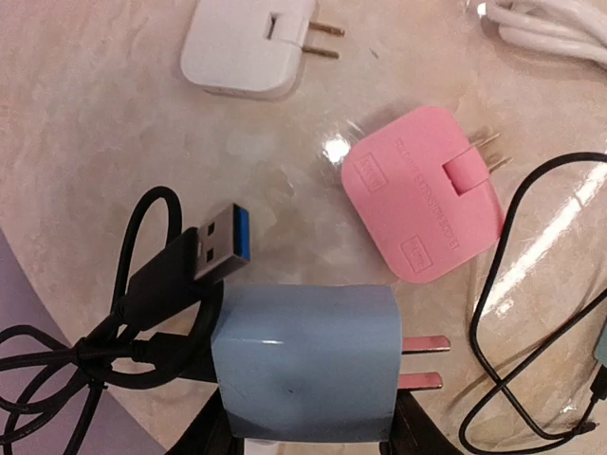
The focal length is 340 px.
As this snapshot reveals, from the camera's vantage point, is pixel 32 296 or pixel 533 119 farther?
pixel 32 296

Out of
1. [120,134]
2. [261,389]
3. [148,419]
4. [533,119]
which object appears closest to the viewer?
[261,389]

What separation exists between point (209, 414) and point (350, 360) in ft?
0.128

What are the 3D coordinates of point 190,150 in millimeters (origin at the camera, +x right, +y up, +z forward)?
(-58, 40, 161)

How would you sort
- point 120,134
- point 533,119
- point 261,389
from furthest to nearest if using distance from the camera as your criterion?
point 120,134 > point 533,119 > point 261,389

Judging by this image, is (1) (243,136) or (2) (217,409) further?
(1) (243,136)

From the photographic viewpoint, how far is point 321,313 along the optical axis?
0.231ft

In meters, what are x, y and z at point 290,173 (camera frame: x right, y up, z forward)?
(-0.006, 0.025, 0.153)

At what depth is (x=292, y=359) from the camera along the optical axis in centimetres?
6.5

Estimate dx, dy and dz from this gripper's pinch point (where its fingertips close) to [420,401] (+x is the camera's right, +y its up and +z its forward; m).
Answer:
(0.060, -0.041, 0.060)

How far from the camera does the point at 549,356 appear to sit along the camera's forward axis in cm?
13.8

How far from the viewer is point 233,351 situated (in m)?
0.066

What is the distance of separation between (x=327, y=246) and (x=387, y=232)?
32 mm

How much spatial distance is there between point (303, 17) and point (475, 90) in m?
0.085

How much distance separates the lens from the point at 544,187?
13.1 centimetres

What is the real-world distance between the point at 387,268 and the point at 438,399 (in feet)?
0.260

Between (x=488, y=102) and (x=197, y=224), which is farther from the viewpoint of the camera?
(x=197, y=224)

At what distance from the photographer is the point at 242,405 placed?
0.068 metres

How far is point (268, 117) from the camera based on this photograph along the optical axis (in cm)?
15.1

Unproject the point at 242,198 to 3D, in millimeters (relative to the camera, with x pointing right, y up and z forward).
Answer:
(-30, 14, 159)

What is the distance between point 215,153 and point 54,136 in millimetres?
132

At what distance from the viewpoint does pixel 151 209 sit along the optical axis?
0.169m

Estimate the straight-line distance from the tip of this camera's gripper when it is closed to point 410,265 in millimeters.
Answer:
66

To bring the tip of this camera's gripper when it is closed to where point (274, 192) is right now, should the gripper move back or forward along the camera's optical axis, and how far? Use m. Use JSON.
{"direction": "forward", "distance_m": 0.061}

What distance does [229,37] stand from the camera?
134 mm

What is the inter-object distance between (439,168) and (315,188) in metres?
0.056

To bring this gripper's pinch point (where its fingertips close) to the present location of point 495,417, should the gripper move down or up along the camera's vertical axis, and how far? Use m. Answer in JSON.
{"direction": "down", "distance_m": 0.056}
